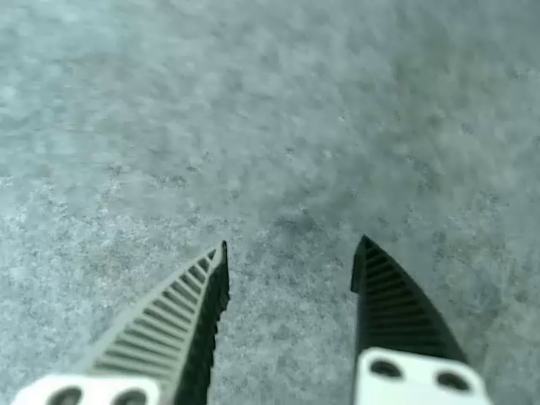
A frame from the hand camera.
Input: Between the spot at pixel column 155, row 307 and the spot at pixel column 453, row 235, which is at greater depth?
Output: The spot at pixel column 453, row 235.
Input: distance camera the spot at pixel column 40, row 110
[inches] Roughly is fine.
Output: Around 7 inches.
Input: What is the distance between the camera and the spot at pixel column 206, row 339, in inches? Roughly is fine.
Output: Around 4 inches.
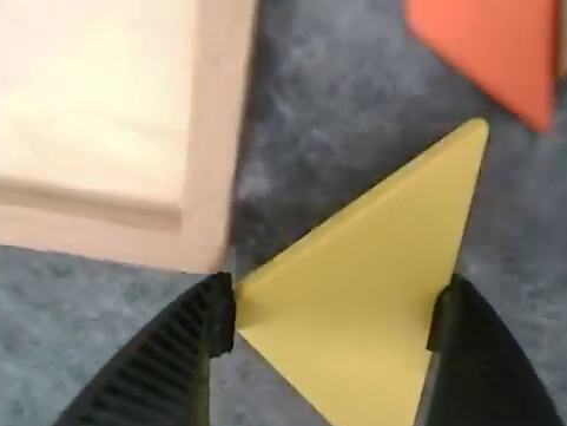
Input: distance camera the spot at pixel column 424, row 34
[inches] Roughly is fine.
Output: Around 4 inches.
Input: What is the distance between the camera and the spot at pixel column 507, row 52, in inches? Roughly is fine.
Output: Around 4 inches.
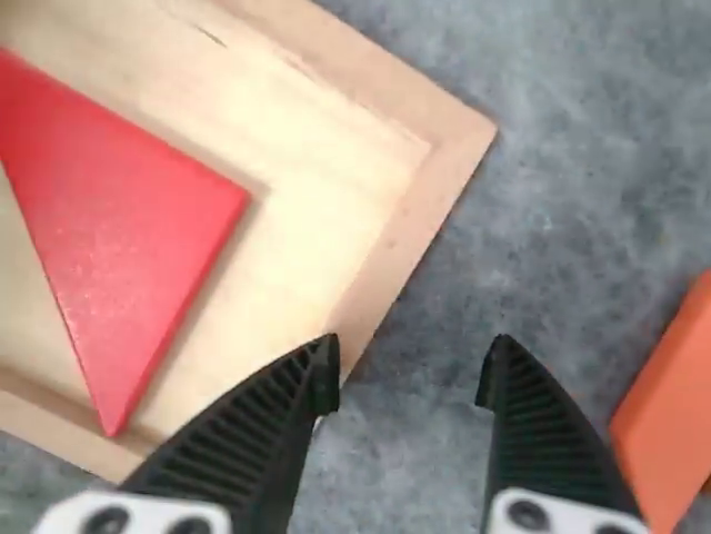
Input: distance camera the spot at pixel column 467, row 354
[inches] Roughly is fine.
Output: Around 5 inches.
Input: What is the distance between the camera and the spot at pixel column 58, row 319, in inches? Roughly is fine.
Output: Around 5 inches.
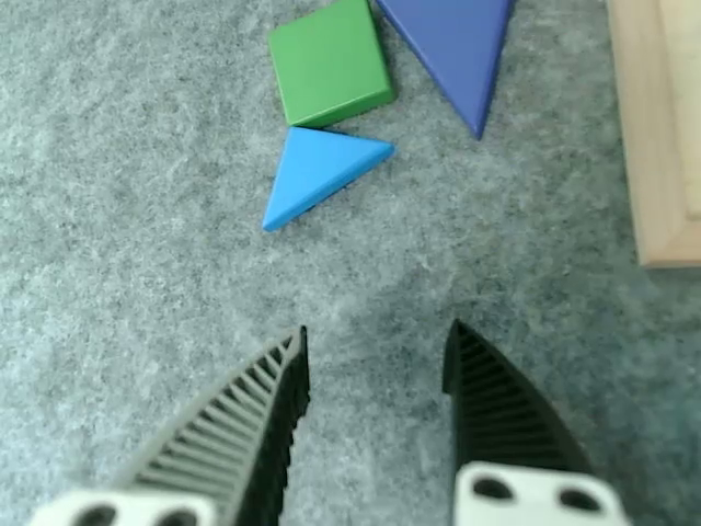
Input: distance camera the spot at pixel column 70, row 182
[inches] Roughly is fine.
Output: Around 7 inches.
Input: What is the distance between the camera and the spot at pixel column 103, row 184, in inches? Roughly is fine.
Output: Around 7 inches.
